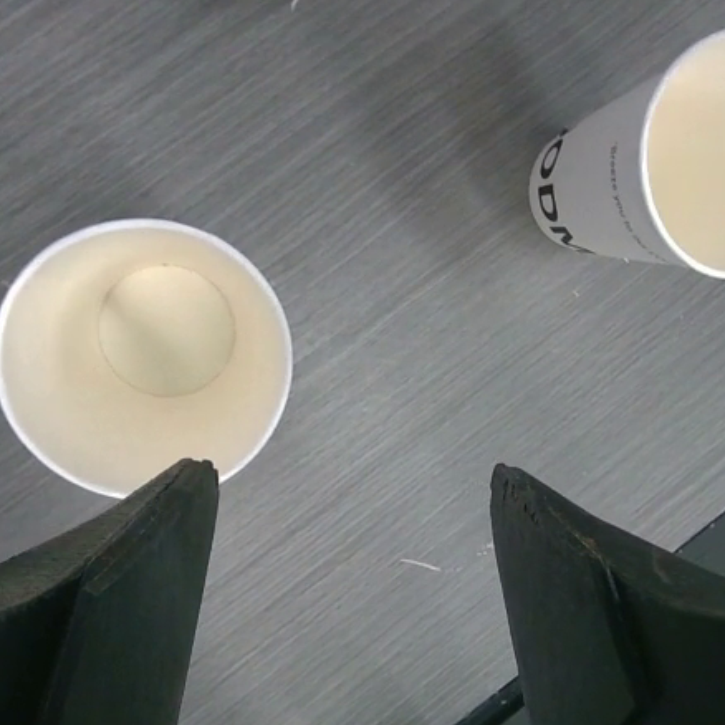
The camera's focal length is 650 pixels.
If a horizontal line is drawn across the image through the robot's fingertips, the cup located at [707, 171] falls above it.
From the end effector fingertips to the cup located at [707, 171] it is 220 mm.
